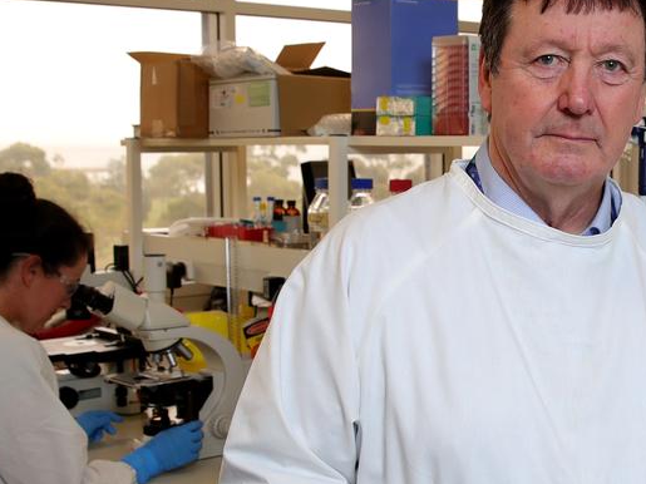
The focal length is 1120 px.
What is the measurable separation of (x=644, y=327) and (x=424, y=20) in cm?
141

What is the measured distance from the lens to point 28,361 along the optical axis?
2290 mm

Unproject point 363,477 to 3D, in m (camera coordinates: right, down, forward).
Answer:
(0.05, 0.27, 1.26)

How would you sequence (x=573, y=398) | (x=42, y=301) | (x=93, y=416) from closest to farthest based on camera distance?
(x=573, y=398) → (x=42, y=301) → (x=93, y=416)

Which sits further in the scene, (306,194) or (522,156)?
(306,194)

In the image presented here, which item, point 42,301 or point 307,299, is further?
point 42,301

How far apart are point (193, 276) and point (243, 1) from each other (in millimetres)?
1894

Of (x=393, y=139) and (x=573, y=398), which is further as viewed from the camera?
(x=393, y=139)

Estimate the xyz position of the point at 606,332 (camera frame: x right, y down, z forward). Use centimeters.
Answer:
(32, 10, 125)

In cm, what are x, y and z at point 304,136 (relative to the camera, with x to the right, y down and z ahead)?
(-4, -26, 278)

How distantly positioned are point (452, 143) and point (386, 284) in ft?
3.97

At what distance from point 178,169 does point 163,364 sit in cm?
211

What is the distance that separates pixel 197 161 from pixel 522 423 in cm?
366

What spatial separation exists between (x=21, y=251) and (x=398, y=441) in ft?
4.62

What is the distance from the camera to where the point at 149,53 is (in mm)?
3317

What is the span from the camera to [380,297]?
49.1 inches

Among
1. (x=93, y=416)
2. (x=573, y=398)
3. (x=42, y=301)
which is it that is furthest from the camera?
(x=93, y=416)

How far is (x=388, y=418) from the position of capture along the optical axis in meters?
1.23

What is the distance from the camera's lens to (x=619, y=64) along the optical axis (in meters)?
1.25

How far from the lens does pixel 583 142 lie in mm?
1229

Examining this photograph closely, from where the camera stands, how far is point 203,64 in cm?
322

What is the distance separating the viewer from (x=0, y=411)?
2261 mm

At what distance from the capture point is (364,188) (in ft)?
8.45
